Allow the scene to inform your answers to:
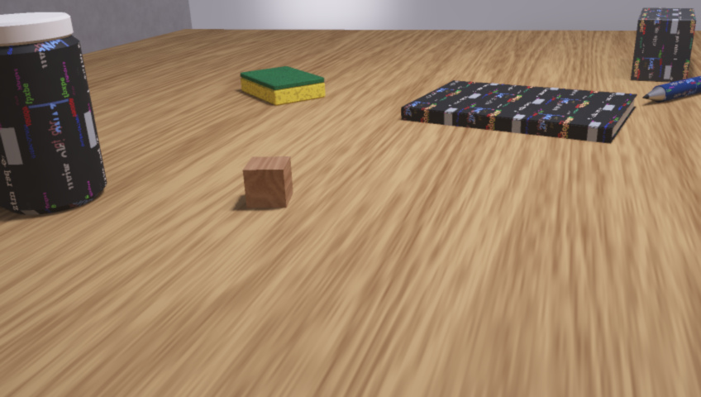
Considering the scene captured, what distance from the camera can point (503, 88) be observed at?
735 mm

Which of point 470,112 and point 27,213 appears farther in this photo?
point 470,112

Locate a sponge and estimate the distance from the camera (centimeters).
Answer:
(283,85), 75.7 centimeters

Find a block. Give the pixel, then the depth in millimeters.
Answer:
(268, 182), 461 millimeters

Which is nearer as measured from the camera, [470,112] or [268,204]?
[268,204]

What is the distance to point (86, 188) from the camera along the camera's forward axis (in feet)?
1.584

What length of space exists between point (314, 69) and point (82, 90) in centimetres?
53.6

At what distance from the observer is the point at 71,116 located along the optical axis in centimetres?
46.2

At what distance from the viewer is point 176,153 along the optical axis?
23.70 inches

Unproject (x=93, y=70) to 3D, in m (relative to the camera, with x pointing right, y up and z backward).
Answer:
(-0.416, 0.207, -1.035)

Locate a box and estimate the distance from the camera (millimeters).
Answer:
(663, 45), 784 millimeters

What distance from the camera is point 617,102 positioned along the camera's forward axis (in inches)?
25.91

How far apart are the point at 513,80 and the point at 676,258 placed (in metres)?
0.506

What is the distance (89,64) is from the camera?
1.089 meters

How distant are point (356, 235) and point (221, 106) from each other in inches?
16.13

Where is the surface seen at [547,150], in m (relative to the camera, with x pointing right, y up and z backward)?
(0.175, 0.042, -0.566)

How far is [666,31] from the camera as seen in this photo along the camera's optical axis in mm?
777

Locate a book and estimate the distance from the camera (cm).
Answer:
(525,110), 64.2 cm

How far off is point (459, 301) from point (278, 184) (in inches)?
6.95

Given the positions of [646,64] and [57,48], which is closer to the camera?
[57,48]

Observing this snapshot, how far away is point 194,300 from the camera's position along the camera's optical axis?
0.350 metres
